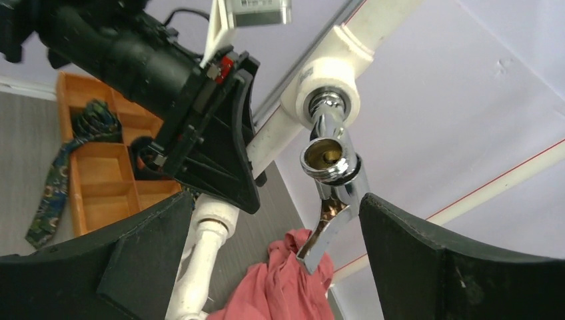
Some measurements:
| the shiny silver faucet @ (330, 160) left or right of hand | right |
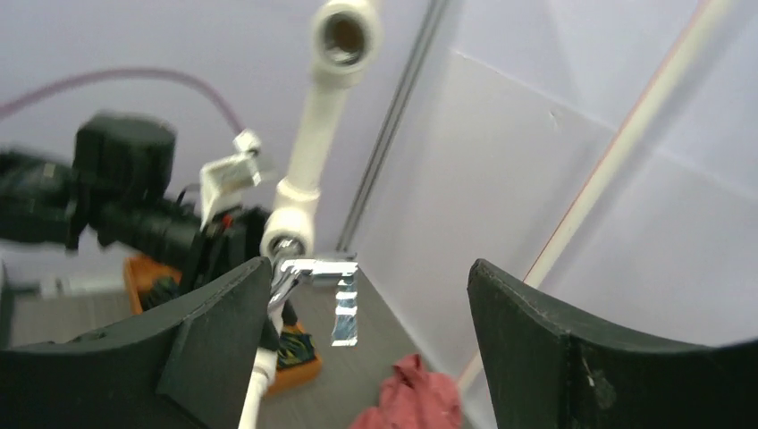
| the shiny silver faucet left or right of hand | left |
